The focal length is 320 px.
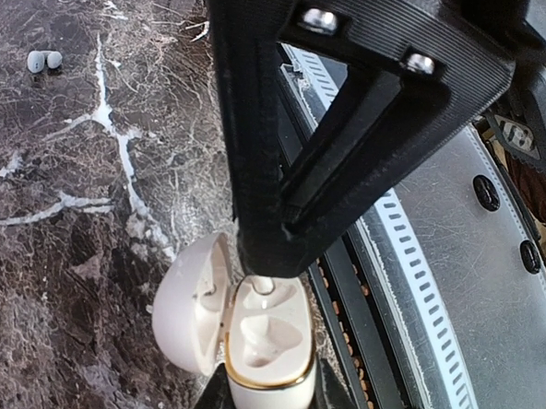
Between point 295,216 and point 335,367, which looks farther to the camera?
point 335,367

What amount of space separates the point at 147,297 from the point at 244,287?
0.252 ft

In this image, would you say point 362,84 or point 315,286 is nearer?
point 362,84

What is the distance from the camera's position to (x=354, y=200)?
7.3cm

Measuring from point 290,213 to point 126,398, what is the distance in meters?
0.115

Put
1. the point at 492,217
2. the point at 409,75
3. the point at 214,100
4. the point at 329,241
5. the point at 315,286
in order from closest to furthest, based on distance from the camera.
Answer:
the point at 409,75 < the point at 329,241 < the point at 315,286 < the point at 214,100 < the point at 492,217

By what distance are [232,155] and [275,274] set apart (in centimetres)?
3.8

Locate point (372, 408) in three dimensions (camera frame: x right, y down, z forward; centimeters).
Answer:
(6.5, 13.3, 17.0)

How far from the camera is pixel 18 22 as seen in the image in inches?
7.12

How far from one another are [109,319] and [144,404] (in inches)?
1.72

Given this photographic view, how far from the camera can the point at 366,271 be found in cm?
21.9

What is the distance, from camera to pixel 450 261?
0.893ft

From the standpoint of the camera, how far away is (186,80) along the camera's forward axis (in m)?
0.232

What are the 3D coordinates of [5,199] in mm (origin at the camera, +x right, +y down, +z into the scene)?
(-142, -3, 127)

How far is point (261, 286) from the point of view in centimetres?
9.1

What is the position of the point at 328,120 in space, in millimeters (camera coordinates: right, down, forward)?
(17, -26, 93)

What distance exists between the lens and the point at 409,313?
215mm

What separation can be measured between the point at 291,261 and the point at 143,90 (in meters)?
0.187

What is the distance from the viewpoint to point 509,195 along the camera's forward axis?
0.476m

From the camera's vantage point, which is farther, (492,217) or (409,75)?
(492,217)

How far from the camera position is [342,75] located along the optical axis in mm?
355

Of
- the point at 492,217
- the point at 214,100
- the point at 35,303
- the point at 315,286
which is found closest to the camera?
the point at 35,303

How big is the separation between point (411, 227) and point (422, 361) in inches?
4.68
